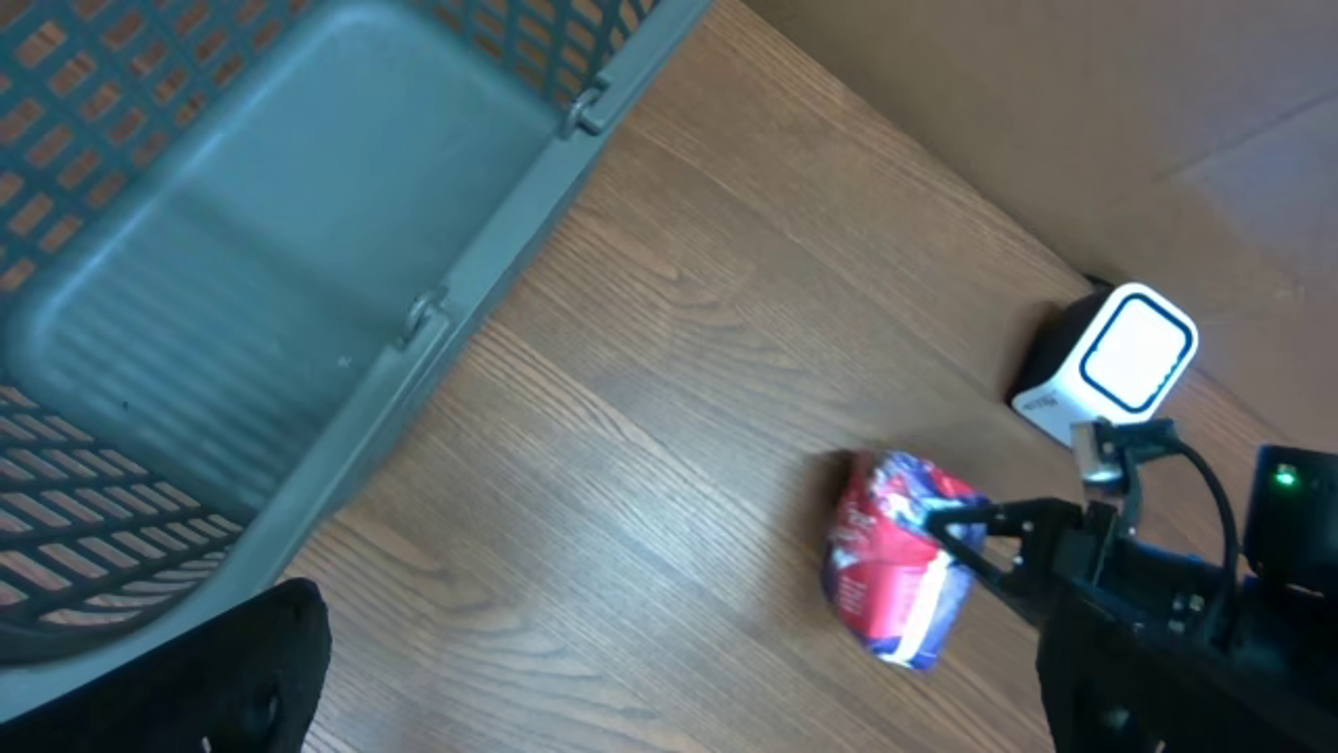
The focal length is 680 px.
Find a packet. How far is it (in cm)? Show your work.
Position in the image: (900, 553)
Edge pixels: (870, 651), (932, 464)
Apparent span = sqrt((932 - 870)**2 + (651 - 464)**2) = 197 px
True span ~ 13.4 cm
Distance = focal length * true span / apparent span = 680 * 13.4 / 197 = 46.3 cm
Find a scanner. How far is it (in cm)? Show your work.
Position in the image: (1119, 356)
Edge pixels: (1047, 436), (1157, 291)
Apparent span = sqrt((1157 - 1047)**2 + (436 - 291)**2) = 182 px
True span ~ 14.7 cm
Distance = focal length * true span / apparent span = 680 * 14.7 / 182 = 54.9 cm
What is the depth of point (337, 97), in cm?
50.3
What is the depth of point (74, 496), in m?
0.321
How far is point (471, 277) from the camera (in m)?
0.244
